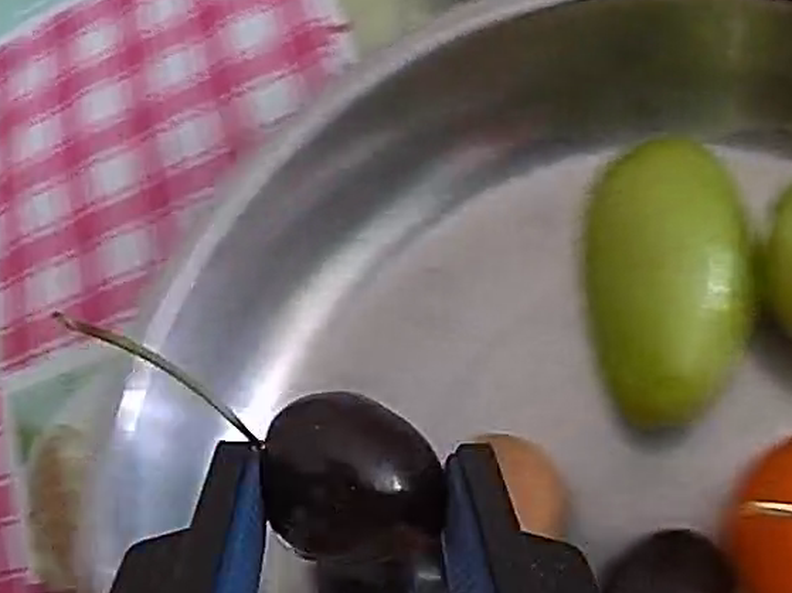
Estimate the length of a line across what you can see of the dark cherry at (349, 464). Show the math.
Real size ~ 2.2 cm
Edges: (335, 392), (365, 544)
Apparent size = sqrt((365 - 335)**2 + (544 - 392)**2) = 155 px
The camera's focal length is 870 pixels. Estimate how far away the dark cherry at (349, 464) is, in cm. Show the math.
Depth = focal length * real size / apparent size = 870 * 2.2 / 155 = 12.3 cm
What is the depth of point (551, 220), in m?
0.197
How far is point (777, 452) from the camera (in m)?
0.140
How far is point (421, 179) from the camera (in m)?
0.203
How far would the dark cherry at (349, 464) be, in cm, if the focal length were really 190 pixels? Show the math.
Depth = focal length * real size / apparent size = 190 * 2.2 / 155 = 2.7 cm
